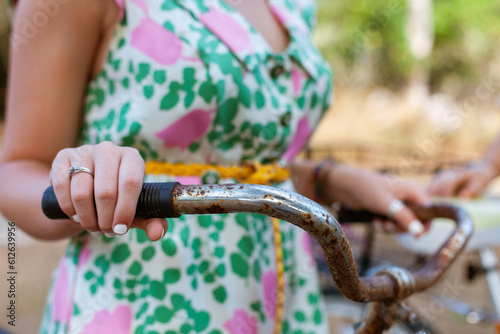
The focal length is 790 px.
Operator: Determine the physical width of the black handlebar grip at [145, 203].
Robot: Just about 3.0 centimeters.
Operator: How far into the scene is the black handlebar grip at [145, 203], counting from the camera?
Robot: Estimated at 73.6 centimeters.
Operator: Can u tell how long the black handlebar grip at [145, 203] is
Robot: I make the black handlebar grip at [145, 203] about 12.0 centimeters.
